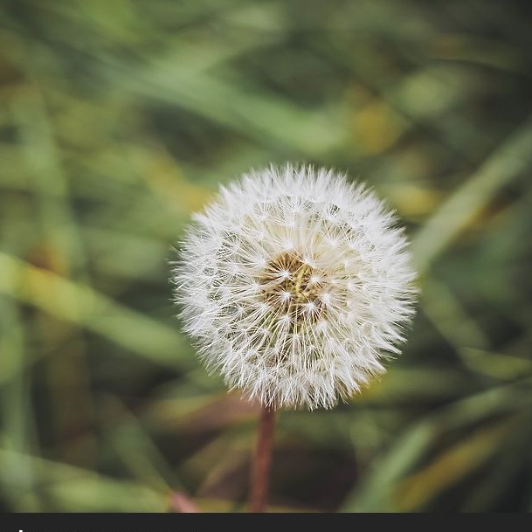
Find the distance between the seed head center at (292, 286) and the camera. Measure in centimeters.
15.7
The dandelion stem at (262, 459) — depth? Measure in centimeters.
16.2
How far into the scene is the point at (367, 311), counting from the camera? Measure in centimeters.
15.6
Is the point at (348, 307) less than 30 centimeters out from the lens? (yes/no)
yes
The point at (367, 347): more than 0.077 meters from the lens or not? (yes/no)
yes
